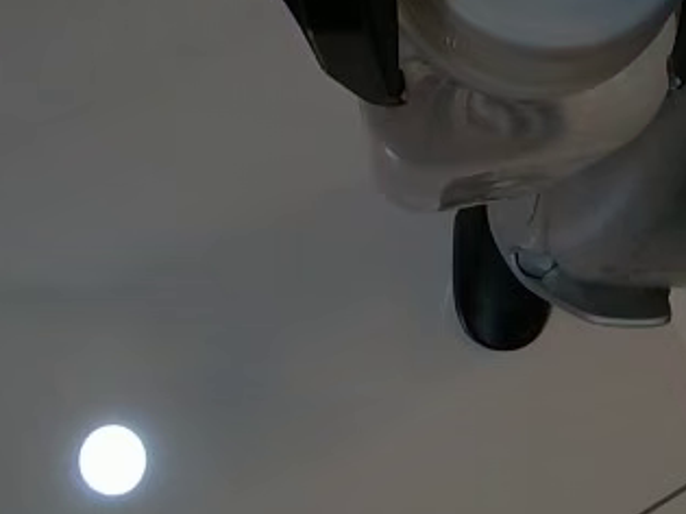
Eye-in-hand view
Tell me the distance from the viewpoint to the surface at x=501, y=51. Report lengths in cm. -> About 9.2 centimeters.
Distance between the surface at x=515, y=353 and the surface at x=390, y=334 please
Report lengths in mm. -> The distance is about 88 millimeters.
